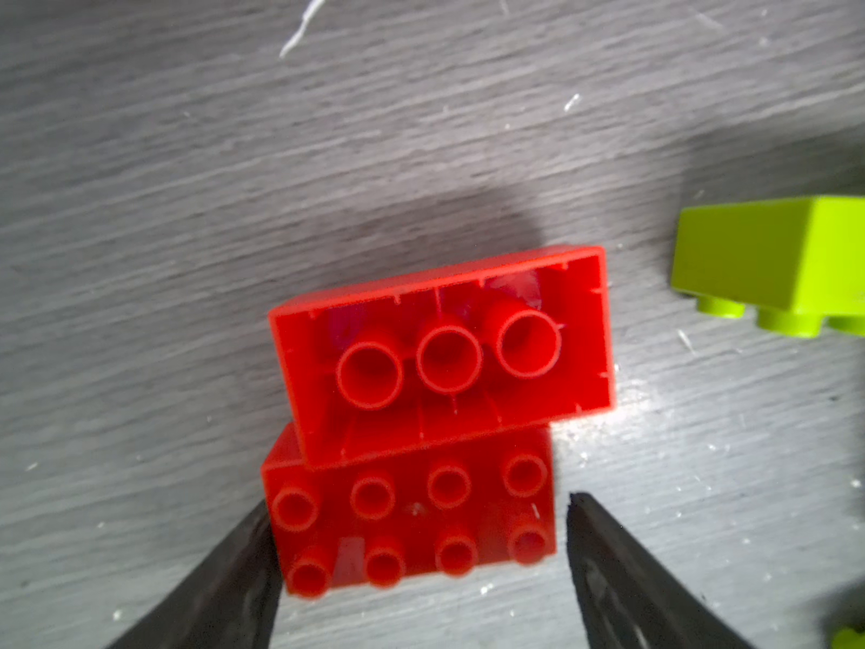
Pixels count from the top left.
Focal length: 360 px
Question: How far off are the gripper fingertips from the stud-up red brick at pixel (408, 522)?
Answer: 1.6cm.

